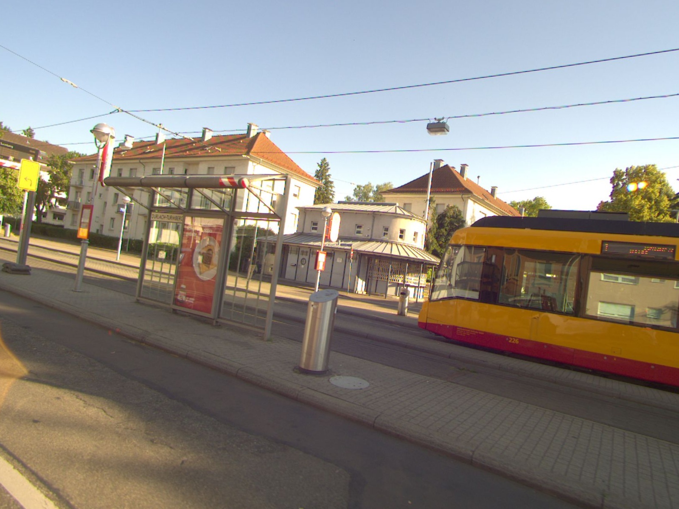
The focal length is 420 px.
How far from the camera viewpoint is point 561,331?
856 centimetres

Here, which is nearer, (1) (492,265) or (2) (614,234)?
(2) (614,234)

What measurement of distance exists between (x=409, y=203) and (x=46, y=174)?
6012 cm

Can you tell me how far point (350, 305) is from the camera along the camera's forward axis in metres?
18.4

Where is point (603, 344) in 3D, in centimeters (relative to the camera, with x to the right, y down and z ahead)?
(534, 175, 811)

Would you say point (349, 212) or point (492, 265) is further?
point (349, 212)

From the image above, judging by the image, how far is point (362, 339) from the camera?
9350mm

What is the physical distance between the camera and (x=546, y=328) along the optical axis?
873 cm

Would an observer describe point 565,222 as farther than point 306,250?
No

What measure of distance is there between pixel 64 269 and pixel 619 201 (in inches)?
1588

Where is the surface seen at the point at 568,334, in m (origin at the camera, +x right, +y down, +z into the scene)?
(4.81, 1.63, 8.49)

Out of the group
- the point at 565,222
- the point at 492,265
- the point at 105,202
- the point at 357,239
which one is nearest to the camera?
the point at 565,222

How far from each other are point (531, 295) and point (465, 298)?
5.02 feet

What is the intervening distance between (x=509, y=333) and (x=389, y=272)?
1688cm

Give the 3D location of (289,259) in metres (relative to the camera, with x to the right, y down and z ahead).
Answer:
(-3.54, 0.36, 30.17)

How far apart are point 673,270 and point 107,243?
154ft

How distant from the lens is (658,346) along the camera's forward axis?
7.59 meters

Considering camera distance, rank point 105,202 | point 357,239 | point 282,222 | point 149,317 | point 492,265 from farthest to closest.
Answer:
point 105,202 > point 357,239 > point 492,265 > point 149,317 > point 282,222

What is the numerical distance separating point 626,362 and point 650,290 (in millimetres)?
1423

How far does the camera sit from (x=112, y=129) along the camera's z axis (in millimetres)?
10584

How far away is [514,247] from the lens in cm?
933

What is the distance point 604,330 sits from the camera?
320 inches

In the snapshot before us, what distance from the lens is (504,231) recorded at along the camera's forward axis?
956 cm
